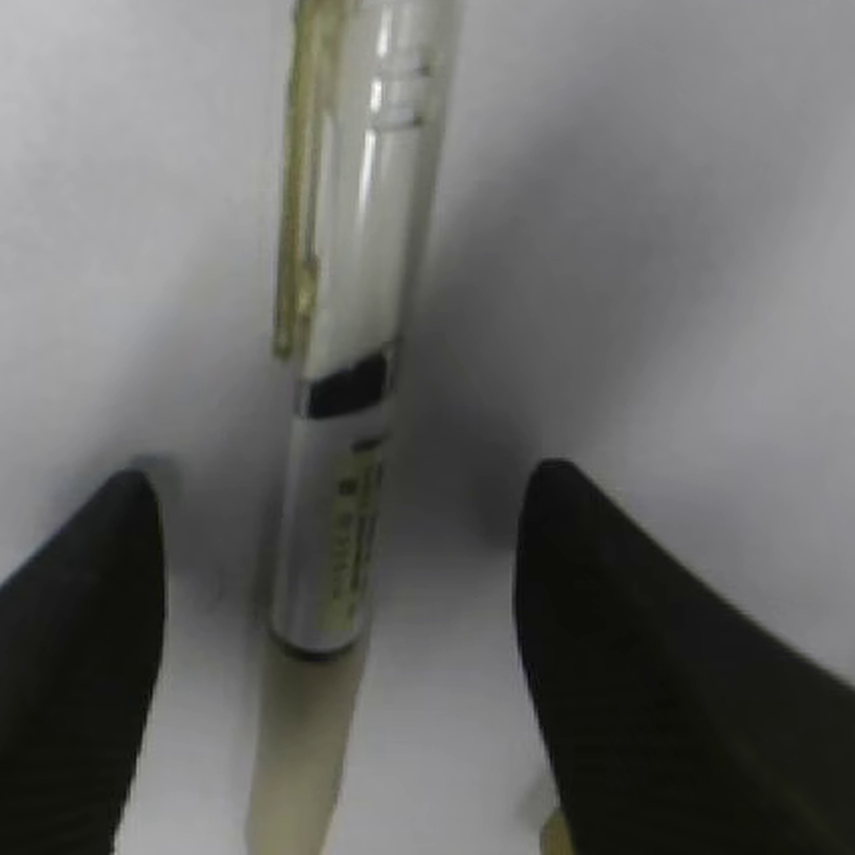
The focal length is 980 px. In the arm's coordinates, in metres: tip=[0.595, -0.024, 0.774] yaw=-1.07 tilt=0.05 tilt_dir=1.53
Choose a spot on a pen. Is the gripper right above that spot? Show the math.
Pen: at (378, 7)
Where the gripper would land: (344, 543)
Offset right in the picture: about 0.002 m
Offset up in the picture: about 0.063 m
Picture right, in the arm's axes = (cos(yaw), sin(yaw)) = (cos(-1.07), sin(-1.07)) = (0.480, -0.877)
Picture up, in the arm's axes = (-sin(yaw), cos(yaw)) = (0.877, 0.480)
Move = offset right * picture right + offset up * picture up = 0.002 * (0.480, -0.877) + 0.063 * (0.877, 0.480) = (0.056, 0.028) m
Target = tip + move = (0.595, -0.024) + (0.056, 0.028) = (0.651, 0.004) m
Distance to move = sqrt(0.056^2 + 0.028^2) = 0.063 m
Lined up (within 0.02 m)? 0.063 >= 0.02, so no
